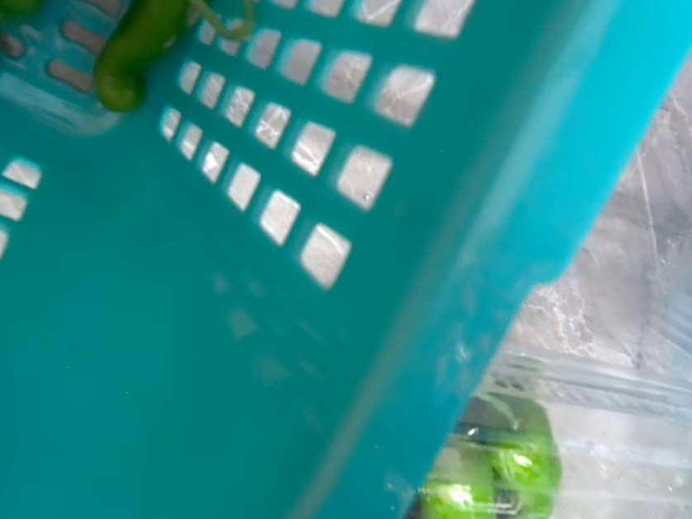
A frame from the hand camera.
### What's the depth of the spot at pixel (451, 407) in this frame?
6.4 centimetres

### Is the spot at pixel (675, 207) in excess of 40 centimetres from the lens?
No

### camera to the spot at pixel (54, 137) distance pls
12.9 centimetres

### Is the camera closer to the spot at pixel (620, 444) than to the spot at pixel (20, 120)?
No

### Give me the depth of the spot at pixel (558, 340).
21.6 centimetres

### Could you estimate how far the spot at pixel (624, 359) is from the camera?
23.2 centimetres

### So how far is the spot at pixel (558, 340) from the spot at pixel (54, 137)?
18.2 centimetres

